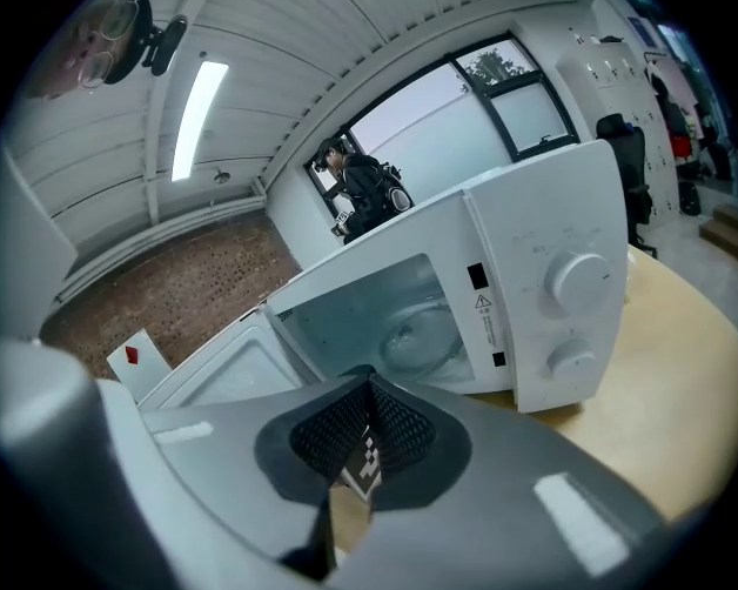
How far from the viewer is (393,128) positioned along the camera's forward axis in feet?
6.110

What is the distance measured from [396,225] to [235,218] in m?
3.745

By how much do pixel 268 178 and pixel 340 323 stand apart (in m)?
3.536

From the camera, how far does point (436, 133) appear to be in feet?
5.526

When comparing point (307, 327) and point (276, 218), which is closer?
point (307, 327)

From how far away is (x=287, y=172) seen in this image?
2.551 meters

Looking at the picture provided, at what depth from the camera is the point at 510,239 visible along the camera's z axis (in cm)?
8.1

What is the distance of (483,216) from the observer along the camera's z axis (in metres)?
0.084

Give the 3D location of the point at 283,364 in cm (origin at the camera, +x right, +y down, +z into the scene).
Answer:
(-15.0, 12.3, 28.5)

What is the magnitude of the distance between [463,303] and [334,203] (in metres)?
3.175

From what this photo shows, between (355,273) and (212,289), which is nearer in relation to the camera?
(355,273)

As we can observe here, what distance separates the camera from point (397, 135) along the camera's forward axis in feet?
6.149

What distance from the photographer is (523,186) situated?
0.064 meters

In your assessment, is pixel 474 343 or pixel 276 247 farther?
pixel 276 247

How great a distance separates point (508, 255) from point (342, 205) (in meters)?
3.113

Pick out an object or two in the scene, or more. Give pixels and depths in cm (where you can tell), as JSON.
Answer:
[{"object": "person", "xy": [361, 185]}, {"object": "plate", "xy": [420, 330], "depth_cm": 35.0}]

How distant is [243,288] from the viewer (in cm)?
257.3

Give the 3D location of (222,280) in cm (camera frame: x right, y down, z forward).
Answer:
(-229.9, -22.3, 233.4)
